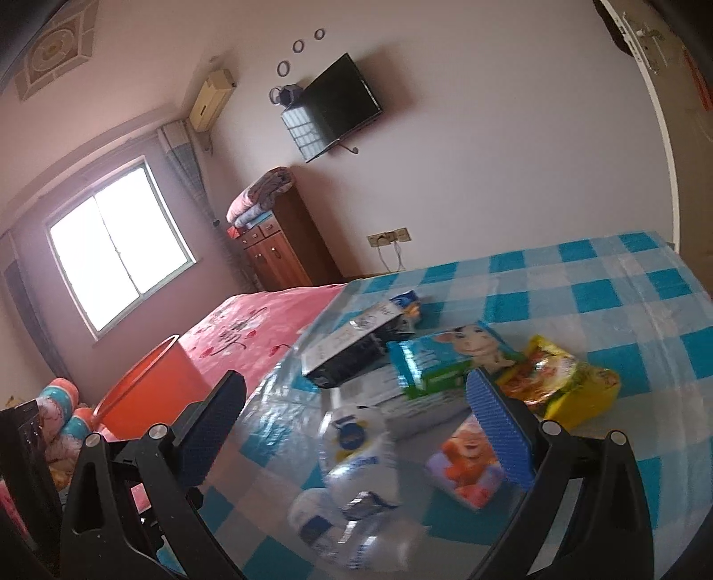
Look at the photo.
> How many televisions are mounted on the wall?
Just one.
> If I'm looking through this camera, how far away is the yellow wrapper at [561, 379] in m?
0.143
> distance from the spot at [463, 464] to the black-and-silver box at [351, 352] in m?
0.179
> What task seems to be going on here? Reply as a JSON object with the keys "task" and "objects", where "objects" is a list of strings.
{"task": "picking up or sorting items from a pile with a gripper", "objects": ["boxes", "snack packets", "clear plastic bottles or containers"]}
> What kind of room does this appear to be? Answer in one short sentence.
It looks like a bedroom in a home.
